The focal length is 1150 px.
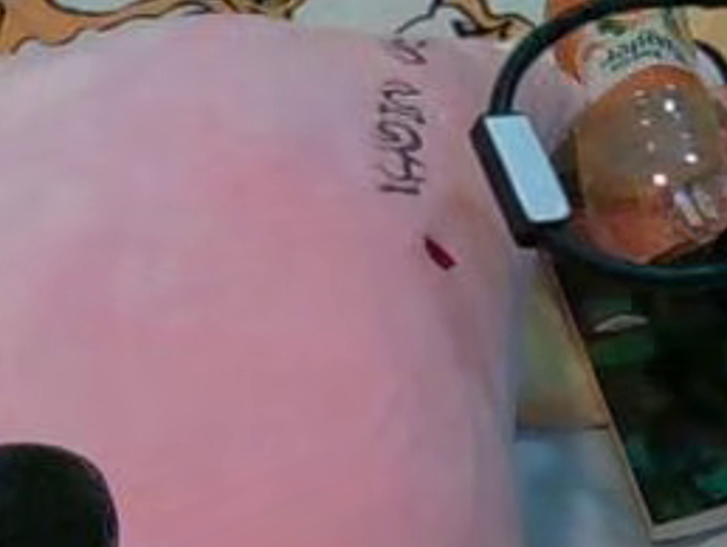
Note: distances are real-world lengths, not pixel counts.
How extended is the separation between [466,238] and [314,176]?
0.04 m

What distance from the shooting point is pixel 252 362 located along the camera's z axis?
242 mm

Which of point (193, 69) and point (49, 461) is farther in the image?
point (193, 69)

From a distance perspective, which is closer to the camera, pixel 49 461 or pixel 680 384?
pixel 49 461

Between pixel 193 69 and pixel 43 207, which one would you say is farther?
pixel 193 69

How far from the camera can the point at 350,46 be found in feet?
1.15

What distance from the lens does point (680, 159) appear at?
405 mm

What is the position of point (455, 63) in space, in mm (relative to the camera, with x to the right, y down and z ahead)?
(28, -63, 357)

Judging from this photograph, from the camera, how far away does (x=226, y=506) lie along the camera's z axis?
0.710ft

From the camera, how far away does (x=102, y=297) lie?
25.3 cm

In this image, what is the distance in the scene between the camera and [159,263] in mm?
261

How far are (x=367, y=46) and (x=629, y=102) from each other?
4.48 inches

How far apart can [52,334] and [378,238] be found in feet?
0.26

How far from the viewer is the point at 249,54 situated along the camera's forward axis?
0.34 metres

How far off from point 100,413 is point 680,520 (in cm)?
20.1

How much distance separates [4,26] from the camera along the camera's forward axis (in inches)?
30.60

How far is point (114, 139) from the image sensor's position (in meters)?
0.30

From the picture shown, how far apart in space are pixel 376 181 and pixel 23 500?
214mm

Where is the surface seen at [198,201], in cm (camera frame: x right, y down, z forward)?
(-3.9, -1.6, 27.7)

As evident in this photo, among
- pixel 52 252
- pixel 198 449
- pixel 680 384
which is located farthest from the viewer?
pixel 680 384

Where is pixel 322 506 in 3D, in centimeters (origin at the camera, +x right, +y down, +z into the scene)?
(-0.8, 4.5, 22.0)

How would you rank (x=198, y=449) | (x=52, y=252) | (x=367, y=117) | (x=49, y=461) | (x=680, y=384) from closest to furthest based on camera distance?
(x=49, y=461) → (x=198, y=449) → (x=52, y=252) → (x=367, y=117) → (x=680, y=384)

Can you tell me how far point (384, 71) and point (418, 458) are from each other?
142 mm
